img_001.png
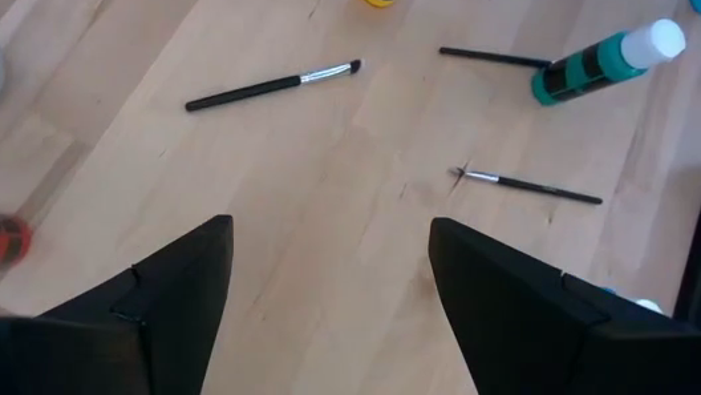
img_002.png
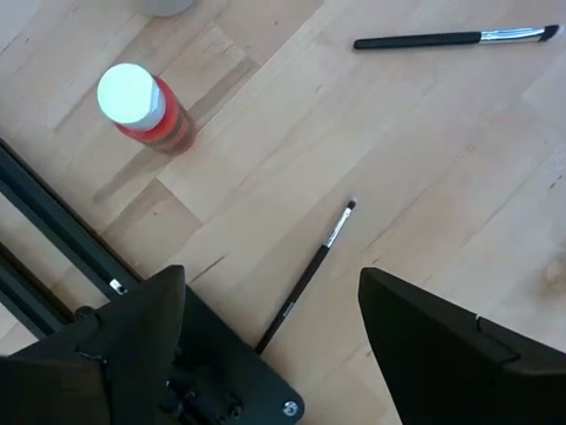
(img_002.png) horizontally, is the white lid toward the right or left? Left
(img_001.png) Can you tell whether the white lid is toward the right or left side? Right
